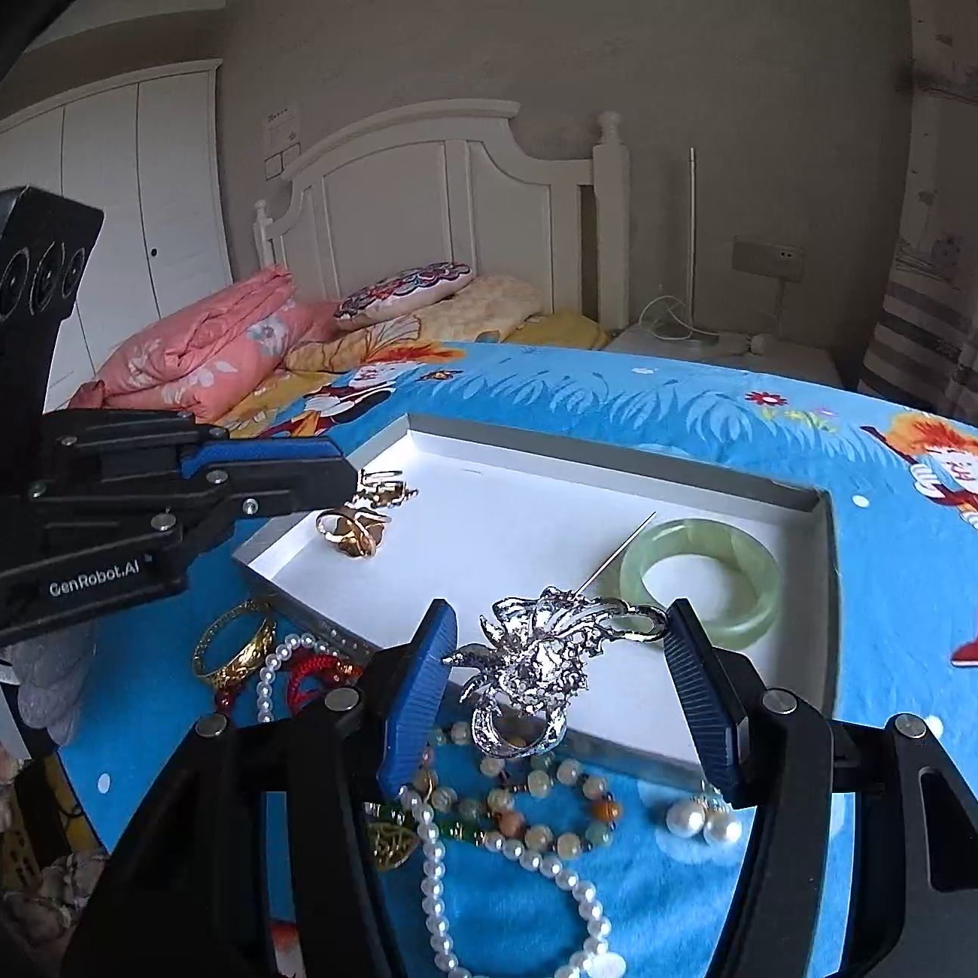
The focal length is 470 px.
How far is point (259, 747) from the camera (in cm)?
6.3
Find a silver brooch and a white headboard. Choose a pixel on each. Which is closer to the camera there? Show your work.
Silver brooch: pixel (536, 653), depth ≈ 10.8 cm
White headboard: pixel (427, 181), depth ≈ 108.2 cm
Compare the depths: 10.8 < 108.2
Closer to the camera: silver brooch
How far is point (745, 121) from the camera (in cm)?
72.7
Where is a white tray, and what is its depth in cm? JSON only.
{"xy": [511, 514], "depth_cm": 27.3}
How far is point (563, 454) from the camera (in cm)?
29.0
